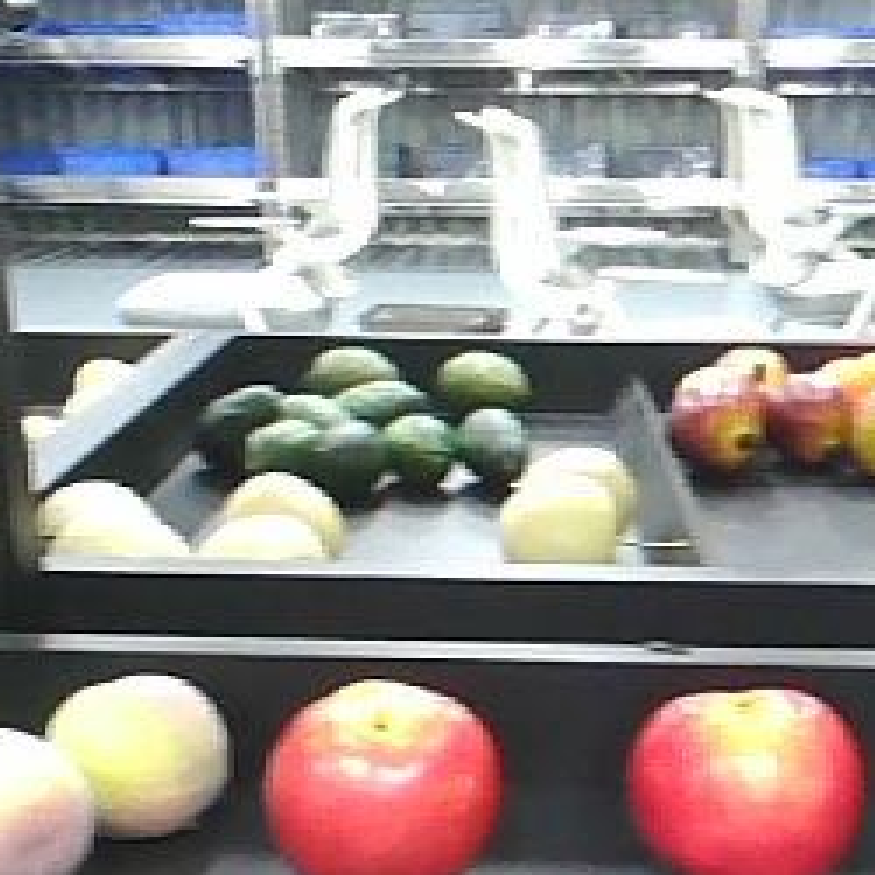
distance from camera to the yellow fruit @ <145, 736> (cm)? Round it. 77 cm
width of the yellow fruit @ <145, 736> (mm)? 67 mm
